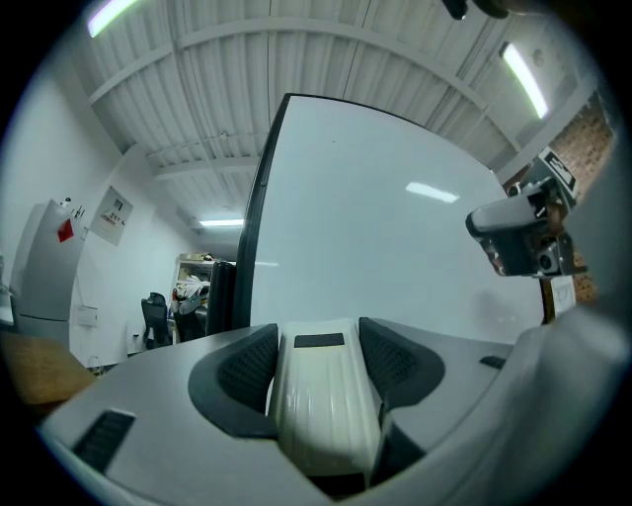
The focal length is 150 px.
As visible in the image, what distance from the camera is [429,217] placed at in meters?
0.189

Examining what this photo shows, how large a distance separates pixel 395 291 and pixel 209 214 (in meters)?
3.518

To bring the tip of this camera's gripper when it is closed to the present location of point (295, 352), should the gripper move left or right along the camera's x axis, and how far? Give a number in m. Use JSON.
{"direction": "left", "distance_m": 0.021}

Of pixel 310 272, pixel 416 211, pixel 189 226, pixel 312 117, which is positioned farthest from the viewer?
pixel 189 226

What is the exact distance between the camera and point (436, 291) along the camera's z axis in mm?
141

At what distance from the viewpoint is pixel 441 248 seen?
0.157 m

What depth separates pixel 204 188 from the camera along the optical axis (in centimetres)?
202.2

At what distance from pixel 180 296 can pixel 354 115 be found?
1.708 metres

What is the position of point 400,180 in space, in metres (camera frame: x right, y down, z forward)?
(0.152, -0.129, 0.235)

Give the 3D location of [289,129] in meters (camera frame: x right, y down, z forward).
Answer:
(-0.054, -0.243, 0.248)

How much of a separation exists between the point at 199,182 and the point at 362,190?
276.0 centimetres

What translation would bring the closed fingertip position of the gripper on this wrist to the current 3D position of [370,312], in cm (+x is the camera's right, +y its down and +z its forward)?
(4.2, 0.4, 1.8)

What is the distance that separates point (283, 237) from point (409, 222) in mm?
169

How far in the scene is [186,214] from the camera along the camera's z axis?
257.3cm

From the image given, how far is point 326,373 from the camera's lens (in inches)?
2.77

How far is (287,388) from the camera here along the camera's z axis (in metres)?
0.063

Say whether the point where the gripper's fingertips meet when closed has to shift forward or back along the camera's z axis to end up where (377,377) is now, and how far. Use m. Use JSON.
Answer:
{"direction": "back", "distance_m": 0.044}

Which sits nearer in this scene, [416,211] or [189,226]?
[416,211]

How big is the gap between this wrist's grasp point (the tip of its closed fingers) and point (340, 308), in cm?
3.9

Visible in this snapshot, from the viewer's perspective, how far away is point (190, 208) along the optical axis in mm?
2401

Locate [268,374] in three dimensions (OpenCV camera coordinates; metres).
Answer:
(-0.030, 0.075, 0.073)

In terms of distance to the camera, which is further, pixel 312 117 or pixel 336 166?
pixel 312 117

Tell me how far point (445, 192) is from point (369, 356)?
36.4 cm

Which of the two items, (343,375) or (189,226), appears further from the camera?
(189,226)

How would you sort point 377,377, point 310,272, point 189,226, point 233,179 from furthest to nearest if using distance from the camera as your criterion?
point 189,226
point 233,179
point 310,272
point 377,377

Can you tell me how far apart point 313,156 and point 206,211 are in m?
3.308

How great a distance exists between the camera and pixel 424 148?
0.320m
